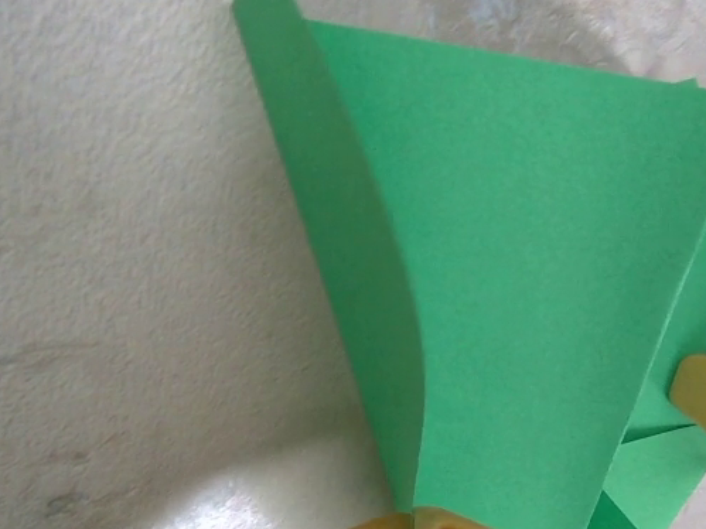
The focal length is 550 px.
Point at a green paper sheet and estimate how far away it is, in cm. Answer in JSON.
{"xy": [544, 191], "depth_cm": 10.1}
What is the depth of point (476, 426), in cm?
11.5
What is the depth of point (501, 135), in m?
0.098
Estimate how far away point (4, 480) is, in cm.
8.0
